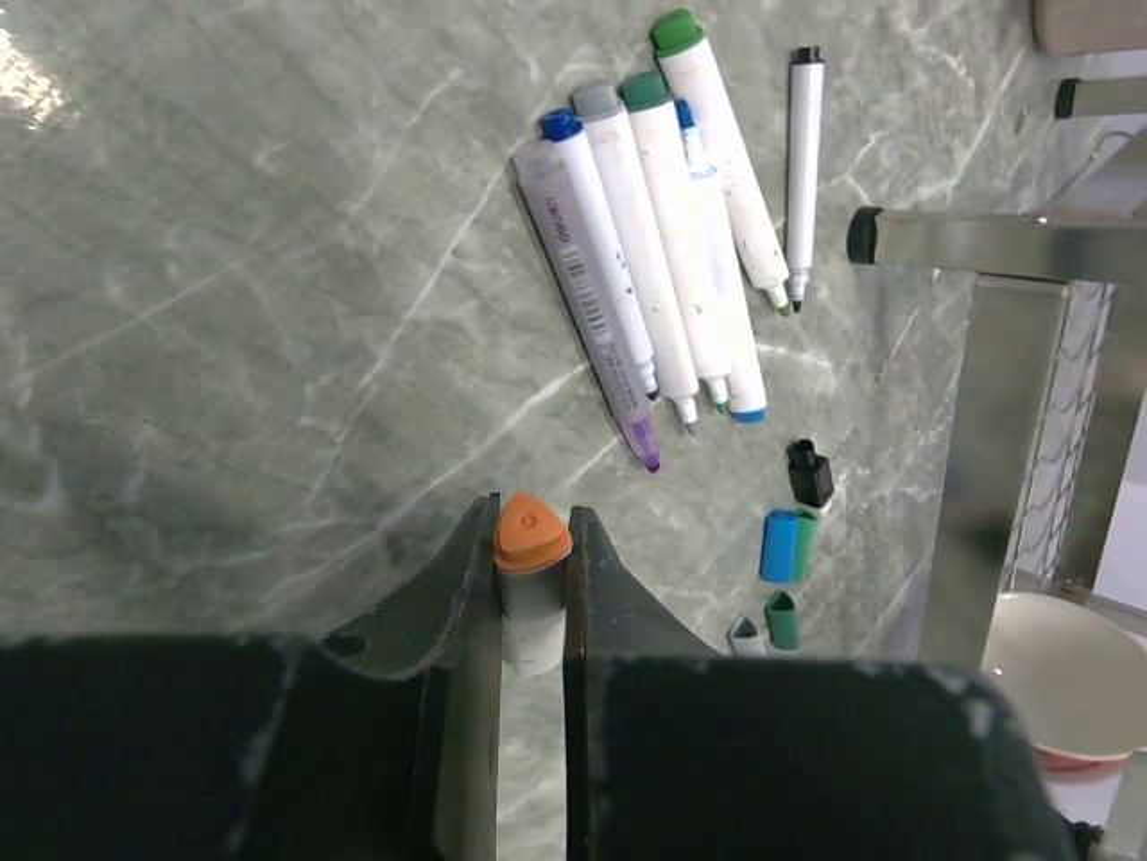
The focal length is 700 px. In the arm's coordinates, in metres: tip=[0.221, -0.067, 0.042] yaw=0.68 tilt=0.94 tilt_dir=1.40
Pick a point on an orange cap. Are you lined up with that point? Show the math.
Orange cap: pixel (531, 537)
Where the gripper would land, going straight down: (445, 474)
Offset right in the picture ≈ -0.019 m, after correcting for the viewing angle (in raw pixels, the point is right of the landing spot)
Offset up in the picture ≈ 0.008 m, after correcting for the viewing angle (in raw pixels, the point is below the landing spot)
Picture right, in the arm's axes = (cos(yaw), sin(yaw)) = (cos(0.68), sin(0.68)) = (0.778, 0.629)
Picture up, in the arm's axes = (-sin(yaw), cos(yaw)) = (-0.629, 0.778)
Move = offset right * picture right + offset up * picture up = -0.019 * (0.778, 0.629) + 0.008 * (-0.629, 0.778) = (-0.020, -0.006) m
New position = tip + move = (0.221, -0.067) + (-0.020, -0.006) = (0.201, -0.073) m
Length of the move = sqrt((-0.020)^2 + (-0.006)^2) = 0.021 m
Lined up (within 0.02 m)? 0.021 >= 0.02, so no
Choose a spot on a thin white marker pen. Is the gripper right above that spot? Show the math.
Thin white marker pen: pixel (599, 106)
Where the gripper would land, going straight down: (445, 474)
Offset right in the picture ≈ 0.041 m
Offset up in the picture ≈ 0.086 m
Picture right, in the arm's axes = (cos(yaw), sin(yaw)) = (cos(0.68), sin(0.68)) = (0.778, 0.629)
Picture up, in the arm's axes = (-sin(yaw), cos(yaw)) = (-0.629, 0.778)
Move = offset right * picture right + offset up * picture up = 0.041 * (0.778, 0.629) + 0.086 * (-0.629, 0.778) = (-0.022, 0.093) m
New position = tip + move = (0.221, -0.067) + (-0.022, 0.093) = (0.199, 0.026) m
Length of the move = sqrt((-0.022)^2 + 0.093^2) = 0.096 m
Lined up (within 0.02 m)? 0.096 >= 0.02, so no
